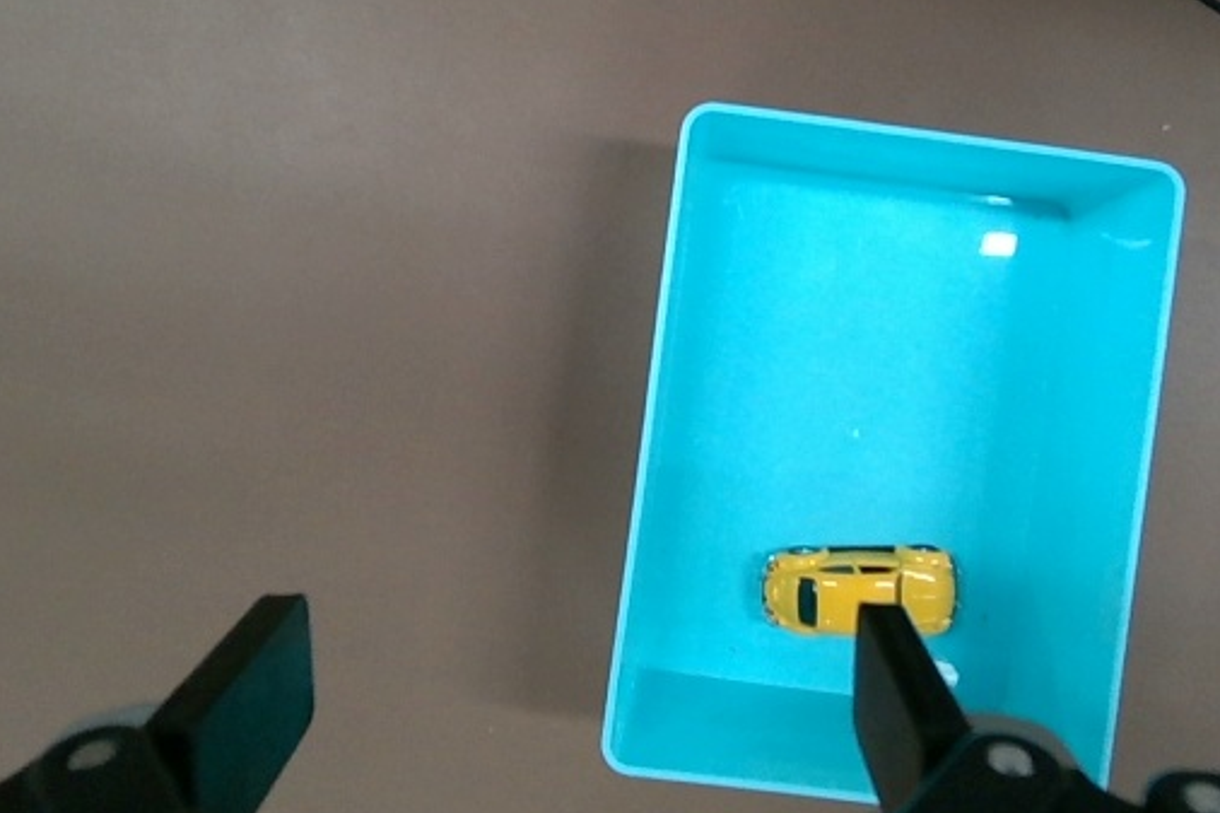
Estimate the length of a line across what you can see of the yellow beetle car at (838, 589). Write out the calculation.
Real span ≈ 10.6 cm
Opposite edges: (763, 589), (955, 589)
Span in pixels = 955 - 763 = 192 px
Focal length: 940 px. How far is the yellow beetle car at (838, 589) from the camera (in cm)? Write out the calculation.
Depth = focal length × real span / span in pixels = 940 × 10.6 / 192 = 51.9 cm
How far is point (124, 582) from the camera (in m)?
0.539
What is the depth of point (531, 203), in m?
0.541
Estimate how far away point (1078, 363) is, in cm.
49.6
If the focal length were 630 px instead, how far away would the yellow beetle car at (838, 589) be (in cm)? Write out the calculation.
Depth = focal length × real span / span in pixels = 630 × 10.6 / 192 = 34.8 cm
